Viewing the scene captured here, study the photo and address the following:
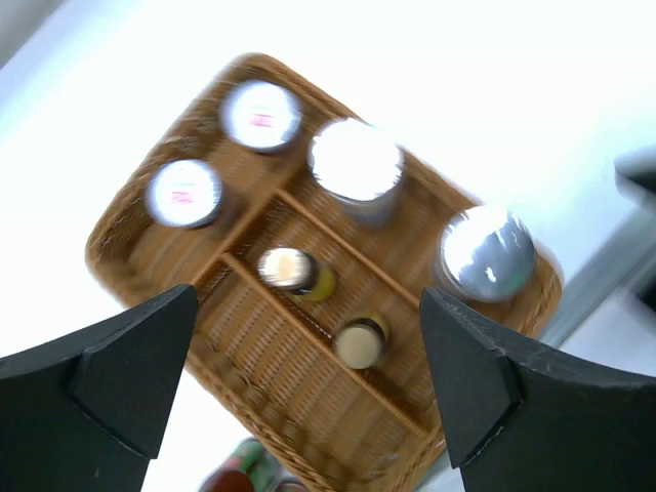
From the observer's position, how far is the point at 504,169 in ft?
1.412

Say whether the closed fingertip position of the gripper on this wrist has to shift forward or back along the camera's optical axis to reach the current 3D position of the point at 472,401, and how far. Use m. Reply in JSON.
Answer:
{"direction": "back", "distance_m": 0.052}

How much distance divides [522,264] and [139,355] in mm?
241

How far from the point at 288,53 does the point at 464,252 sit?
0.345 meters

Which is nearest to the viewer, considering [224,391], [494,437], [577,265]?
[494,437]

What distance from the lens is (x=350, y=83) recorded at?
46.6 cm

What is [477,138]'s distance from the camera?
438mm

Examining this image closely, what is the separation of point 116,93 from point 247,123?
0.826 ft

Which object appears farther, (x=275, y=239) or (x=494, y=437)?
(x=275, y=239)

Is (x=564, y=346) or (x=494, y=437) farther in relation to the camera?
(x=564, y=346)

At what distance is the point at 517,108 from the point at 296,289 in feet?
1.071

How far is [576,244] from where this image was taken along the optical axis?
1.350 ft

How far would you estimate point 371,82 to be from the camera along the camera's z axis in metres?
0.463

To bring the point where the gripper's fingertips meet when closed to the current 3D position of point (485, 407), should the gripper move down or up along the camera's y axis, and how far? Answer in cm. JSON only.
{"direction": "down", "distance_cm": 1.8}

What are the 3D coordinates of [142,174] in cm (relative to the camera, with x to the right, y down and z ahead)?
(-18.6, -7.9, 42.0)

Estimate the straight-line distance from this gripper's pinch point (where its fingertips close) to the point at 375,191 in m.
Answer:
0.156

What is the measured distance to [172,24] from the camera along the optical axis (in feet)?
1.665

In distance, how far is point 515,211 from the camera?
42.3 cm

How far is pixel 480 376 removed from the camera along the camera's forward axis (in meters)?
0.092

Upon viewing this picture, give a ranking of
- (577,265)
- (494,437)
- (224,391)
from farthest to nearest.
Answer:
(577,265) → (224,391) → (494,437)

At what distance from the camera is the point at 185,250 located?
1.509ft

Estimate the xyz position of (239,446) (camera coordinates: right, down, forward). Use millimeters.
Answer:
(-83, 201, 409)

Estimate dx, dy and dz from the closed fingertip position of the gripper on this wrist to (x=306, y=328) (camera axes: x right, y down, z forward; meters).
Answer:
(-0.007, 0.058, 0.235)

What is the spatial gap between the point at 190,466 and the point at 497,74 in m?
0.549

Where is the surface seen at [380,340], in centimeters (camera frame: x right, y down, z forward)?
(4.2, 6.4, 28.3)

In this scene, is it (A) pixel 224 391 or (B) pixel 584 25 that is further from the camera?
(B) pixel 584 25

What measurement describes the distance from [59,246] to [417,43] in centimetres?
49.1
